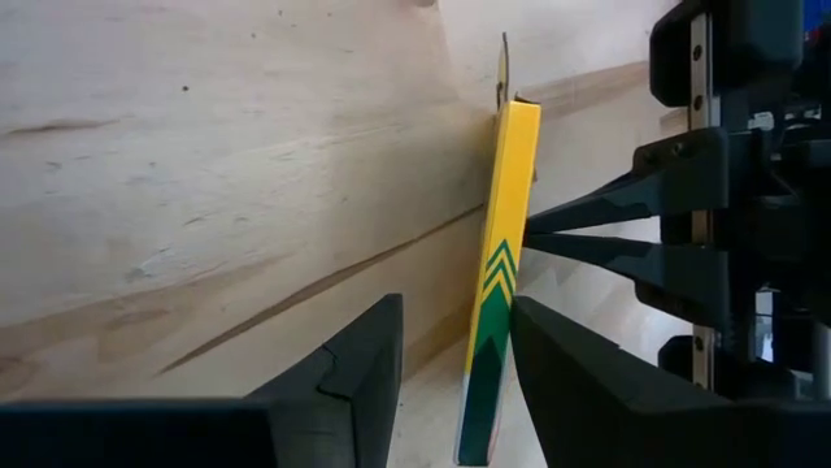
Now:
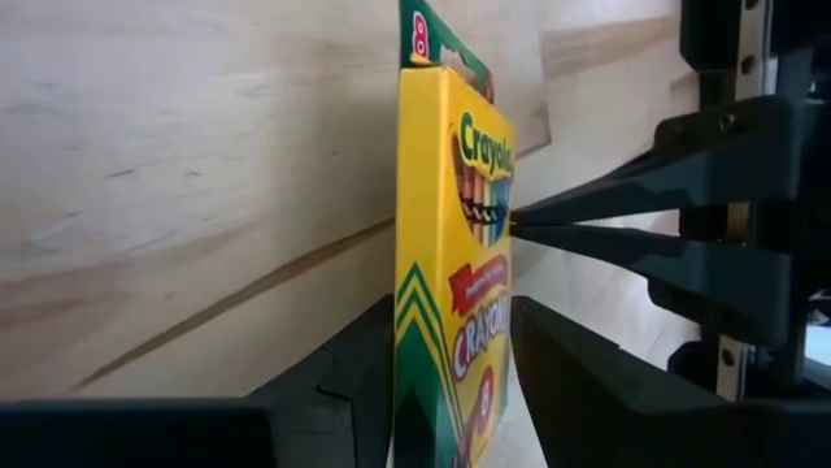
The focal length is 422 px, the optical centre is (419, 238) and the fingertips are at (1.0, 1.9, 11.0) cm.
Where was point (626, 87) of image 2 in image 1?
[613, 125]
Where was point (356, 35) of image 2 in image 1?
[359, 110]
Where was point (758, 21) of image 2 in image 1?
[703, 69]
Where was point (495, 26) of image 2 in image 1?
[483, 87]
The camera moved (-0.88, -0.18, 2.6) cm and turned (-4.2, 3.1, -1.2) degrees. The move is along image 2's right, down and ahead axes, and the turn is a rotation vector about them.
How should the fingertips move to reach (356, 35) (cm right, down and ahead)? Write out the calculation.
Same point in image 1: (359, 110)
Lens distortion: small
With the camera's turn undone = (359, 110) rotated by (4.2, -3.1, 1.2) degrees = (337, 72)
Shift in y = 72 − 35 = 37 px
Pixels from centre = 72 − 238 = -166 px
Depth = (focal length × move down − pixels from centre × move ahead) ÷ shift = (422 × (-0.18) − (-166) × 2.6) ÷ 37 = (-75.96 − (-431.6)) ÷ 37 = 355.64 ÷ 37 = 9.6 cm
Right of the camera = (x − centre x) × depth ÷ focal length = (356 − 419) × 9.6 ÷ 422 = -1.4 cm
Down from the camera = (y − centre y) × depth ÷ focal length = (35 − 238) × 9.6 ÷ 422 = -4.6 cm
From the fingertips = (right, down, depth) − fingertips = (-1.4, -4.6, 9.6) − (1.0, 1.9, 11.0) = (-2.4, -6.5, -1.4) cm
Is that point where the fingertips would close? no
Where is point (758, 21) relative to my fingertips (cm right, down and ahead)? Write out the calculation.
Same point in image 1: (703, 69)
Lens distortion: small
With the camera's turn undone = (703, 69) rotated by (4.2, -3.1, 1.2) degrees = (683, 44)
Shift in x = 683 − 758 = -75 px
Pixels from centre = 683 − 419 = 264 px
Depth = (focal length × move right − pixels from centre × move ahead) ÷ shift = (422 × (-0.88) − 264 × 2.6) ÷ (-75) = (-371.36 − 686.4) ÷ (-75) = -1057.76 ÷ (-75) = 14.1 cm
Right of the camera ≈ 11.5 cm
Down from the camera ≈ -7.3 cm
From the fingertips = (right, down, depth) − fingertips = (11.5, -7.3, 14.1) − (1.0, 1.9, 11.0) = (10.5, -9.2, 3.1) cm
Is that point where the fingertips would close? no
